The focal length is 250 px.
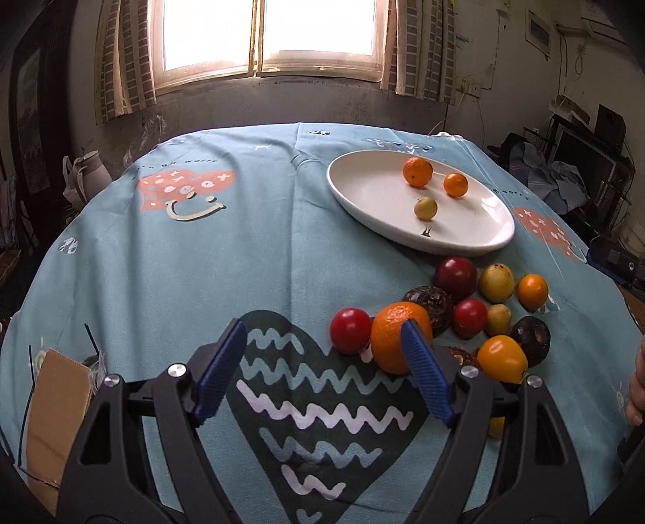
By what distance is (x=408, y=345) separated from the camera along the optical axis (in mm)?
104

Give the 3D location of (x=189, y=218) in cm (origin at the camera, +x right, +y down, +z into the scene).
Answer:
(-14.9, -4.2, 24.8)

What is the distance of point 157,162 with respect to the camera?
1.253 feet

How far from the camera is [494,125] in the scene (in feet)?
3.31

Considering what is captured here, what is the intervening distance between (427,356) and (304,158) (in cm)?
35.3

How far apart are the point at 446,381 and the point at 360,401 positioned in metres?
0.08

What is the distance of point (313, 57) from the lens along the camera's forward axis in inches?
32.27

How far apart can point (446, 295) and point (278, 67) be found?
1.09 metres

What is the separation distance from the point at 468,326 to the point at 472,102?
135.0 centimetres

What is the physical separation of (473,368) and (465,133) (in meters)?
1.39

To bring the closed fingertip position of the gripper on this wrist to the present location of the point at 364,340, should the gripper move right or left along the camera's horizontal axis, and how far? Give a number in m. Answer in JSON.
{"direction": "right", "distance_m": 0.027}

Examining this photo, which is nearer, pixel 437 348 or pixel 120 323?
pixel 437 348

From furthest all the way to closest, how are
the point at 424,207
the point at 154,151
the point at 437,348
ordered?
the point at 154,151 > the point at 424,207 > the point at 437,348

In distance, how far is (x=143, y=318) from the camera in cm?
15.2

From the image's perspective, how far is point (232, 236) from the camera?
0.23m

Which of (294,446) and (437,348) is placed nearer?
(437,348)

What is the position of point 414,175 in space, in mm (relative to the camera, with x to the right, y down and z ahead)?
(130, -114, 321)

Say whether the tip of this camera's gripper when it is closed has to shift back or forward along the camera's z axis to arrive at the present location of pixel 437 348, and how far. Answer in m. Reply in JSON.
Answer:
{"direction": "back", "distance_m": 0.044}

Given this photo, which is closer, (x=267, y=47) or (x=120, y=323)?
(x=120, y=323)

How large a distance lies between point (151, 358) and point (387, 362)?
0.16m

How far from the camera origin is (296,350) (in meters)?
0.16

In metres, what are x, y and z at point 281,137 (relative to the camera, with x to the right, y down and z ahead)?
(-0.090, -0.262, 0.502)

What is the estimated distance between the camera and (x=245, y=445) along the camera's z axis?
4.15 inches

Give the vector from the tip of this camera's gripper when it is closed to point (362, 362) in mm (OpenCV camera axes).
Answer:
(27, 37, 24)

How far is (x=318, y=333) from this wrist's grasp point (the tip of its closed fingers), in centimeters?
4.3

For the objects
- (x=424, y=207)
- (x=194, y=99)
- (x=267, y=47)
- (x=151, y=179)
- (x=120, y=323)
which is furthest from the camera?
(x=194, y=99)

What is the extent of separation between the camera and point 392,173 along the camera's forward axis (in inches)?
14.39
